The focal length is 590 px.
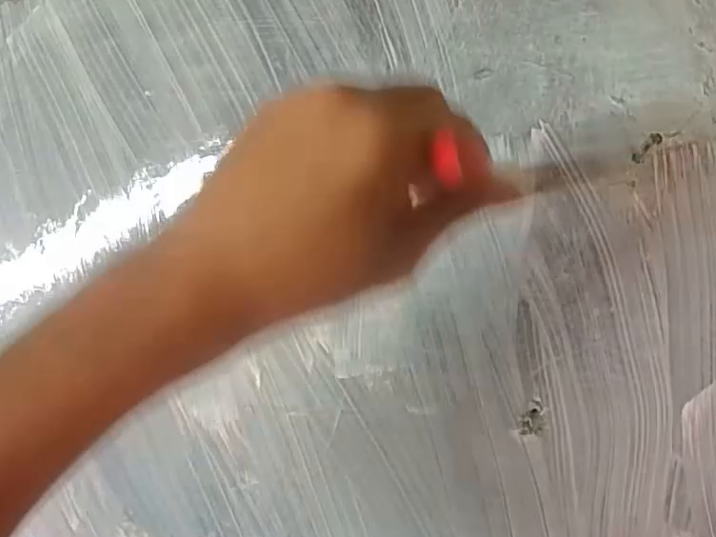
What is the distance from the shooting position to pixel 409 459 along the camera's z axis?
0.41 metres

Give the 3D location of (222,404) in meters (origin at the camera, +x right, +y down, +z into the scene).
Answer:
(-0.105, 0.103, 0.439)

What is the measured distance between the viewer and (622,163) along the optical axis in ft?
1.11

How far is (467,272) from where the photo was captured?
1.232 ft

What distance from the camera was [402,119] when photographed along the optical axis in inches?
7.19

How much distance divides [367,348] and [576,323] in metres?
0.14

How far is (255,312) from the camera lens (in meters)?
0.19

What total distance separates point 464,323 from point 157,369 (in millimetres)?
239

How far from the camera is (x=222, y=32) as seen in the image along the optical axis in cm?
38.4

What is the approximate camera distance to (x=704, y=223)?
332 mm

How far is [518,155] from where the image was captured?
0.35 metres

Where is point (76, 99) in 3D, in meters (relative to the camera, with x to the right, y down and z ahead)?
(-0.223, -0.146, 0.424)

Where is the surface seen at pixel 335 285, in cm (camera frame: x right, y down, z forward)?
(-0.8, 0.6, 20.1)

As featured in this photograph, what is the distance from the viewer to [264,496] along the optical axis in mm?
446
